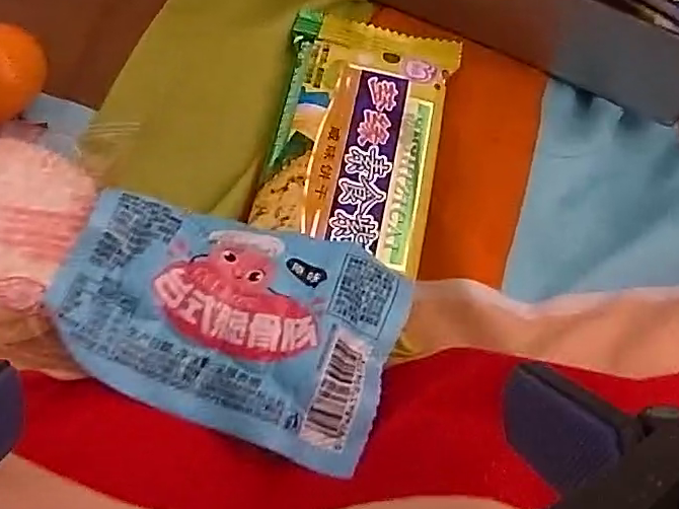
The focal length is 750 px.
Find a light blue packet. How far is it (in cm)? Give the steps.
Pixel: (253, 335)
Opposite edges: (70, 253), (381, 376)
Size in the image = sqrt((381 - 70)^2 + (376 - 253)^2) = 334 px
Physical size ≈ 8.6 cm
Distance = focal length * physical size / size in the image = 750 * 8.6 / 334 = 19.3 cm
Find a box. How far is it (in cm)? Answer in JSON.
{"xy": [586, 42], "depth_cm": 23.6}
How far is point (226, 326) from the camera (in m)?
0.187
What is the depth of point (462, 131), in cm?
23.3
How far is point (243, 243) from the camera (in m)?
0.202
